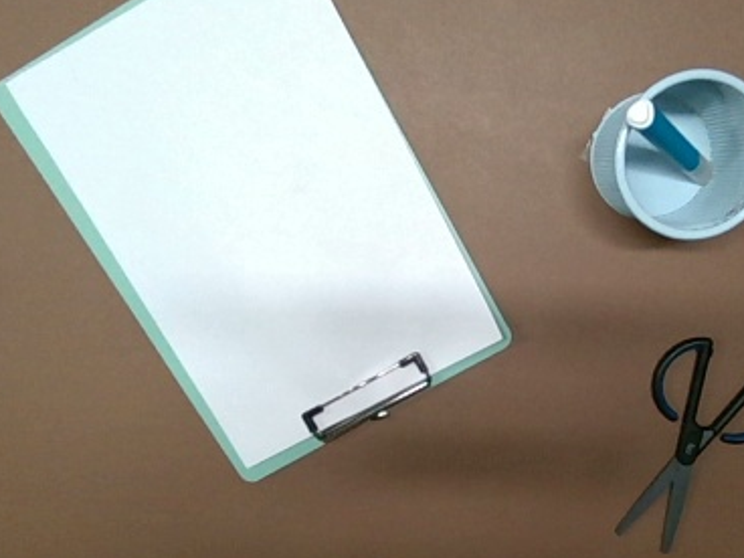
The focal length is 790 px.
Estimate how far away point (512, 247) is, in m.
0.532
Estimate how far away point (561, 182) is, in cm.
52.2
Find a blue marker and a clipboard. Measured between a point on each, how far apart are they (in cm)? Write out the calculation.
Blue marker: pixel (654, 124), depth ≈ 42.0 cm
Clipboard: pixel (213, 134), depth ≈ 50.9 cm
Gap across the image ≈ 26.8 cm
Depth gap = 50.9 − 42.0 = 8.9 cm
Straight-line distance = √(gap across the image² + depth gap²) = √(26.8² + 8.9²) = 28.2 cm
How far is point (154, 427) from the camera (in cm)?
56.0
